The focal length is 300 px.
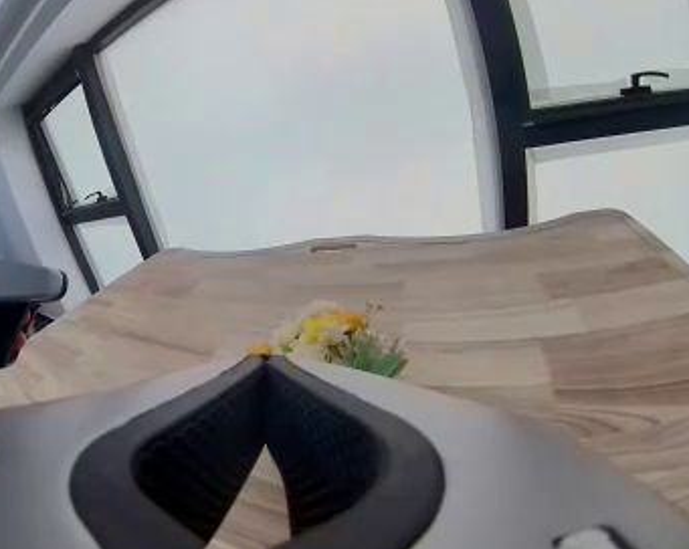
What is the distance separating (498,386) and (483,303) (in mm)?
158

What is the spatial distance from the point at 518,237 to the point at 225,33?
115.3cm

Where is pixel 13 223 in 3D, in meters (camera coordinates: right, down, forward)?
(-2.351, -0.238, 1.370)

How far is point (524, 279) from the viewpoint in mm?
515

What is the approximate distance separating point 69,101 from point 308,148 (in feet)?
5.008

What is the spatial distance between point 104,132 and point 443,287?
63.59 inches

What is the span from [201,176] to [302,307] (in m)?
0.974

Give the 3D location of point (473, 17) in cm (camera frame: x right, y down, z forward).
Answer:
(38.8, -64.7, 62.8)

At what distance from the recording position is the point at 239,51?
2.851 feet

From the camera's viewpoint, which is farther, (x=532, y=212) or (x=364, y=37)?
(x=532, y=212)

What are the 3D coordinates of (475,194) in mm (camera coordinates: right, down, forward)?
(447, -250, 997)

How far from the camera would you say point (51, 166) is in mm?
1387

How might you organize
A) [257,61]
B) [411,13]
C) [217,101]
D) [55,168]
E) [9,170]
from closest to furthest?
[411,13]
[257,61]
[217,101]
[9,170]
[55,168]

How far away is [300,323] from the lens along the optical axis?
1.337 feet

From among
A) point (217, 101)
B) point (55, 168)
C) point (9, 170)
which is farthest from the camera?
point (55, 168)

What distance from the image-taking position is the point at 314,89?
910mm

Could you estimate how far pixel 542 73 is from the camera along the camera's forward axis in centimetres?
73.3

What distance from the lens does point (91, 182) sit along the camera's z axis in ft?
4.610

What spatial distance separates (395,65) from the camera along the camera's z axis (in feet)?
2.696

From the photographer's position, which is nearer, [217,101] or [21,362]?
[21,362]

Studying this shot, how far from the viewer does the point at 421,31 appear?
2.458 feet

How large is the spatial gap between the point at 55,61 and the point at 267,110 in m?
1.305

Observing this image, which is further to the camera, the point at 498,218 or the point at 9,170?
the point at 9,170
